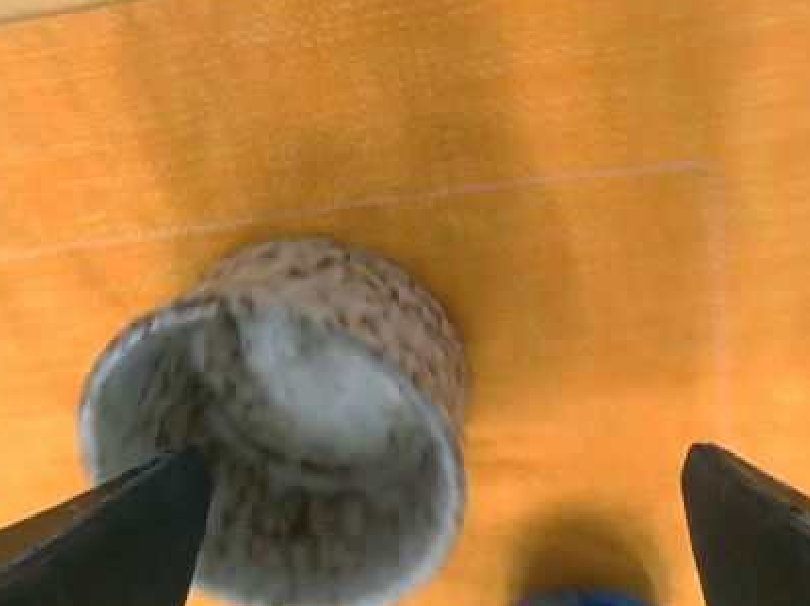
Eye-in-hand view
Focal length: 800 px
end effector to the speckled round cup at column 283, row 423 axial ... 0.9 in
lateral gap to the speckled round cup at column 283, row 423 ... left by 1.5 in
